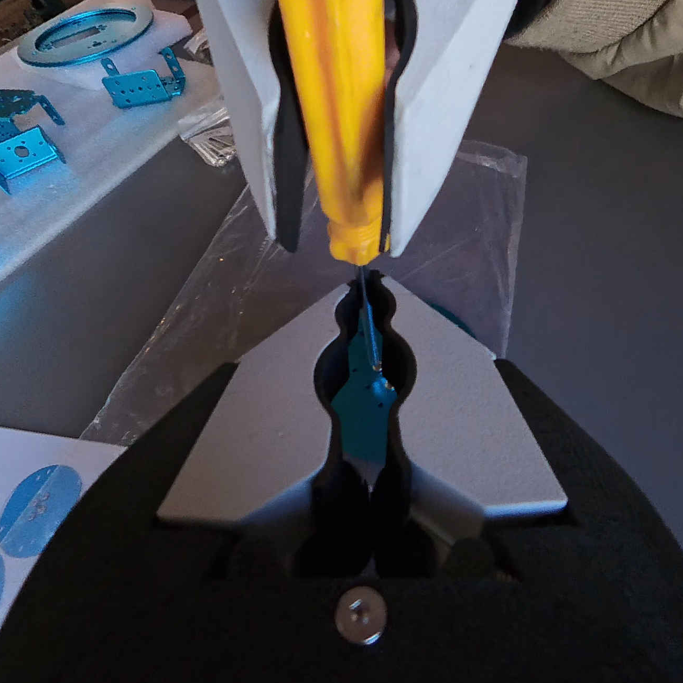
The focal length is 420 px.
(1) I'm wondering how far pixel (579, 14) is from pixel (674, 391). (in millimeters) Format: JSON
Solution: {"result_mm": 167}
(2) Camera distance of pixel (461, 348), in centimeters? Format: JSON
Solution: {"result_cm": 9.8}
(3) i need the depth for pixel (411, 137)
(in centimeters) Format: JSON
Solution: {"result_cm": 7.5}
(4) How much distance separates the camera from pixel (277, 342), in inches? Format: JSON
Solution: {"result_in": 4.1}
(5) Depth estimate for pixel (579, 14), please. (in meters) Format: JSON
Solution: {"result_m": 0.171}
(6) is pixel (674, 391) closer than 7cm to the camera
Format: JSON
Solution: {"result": false}
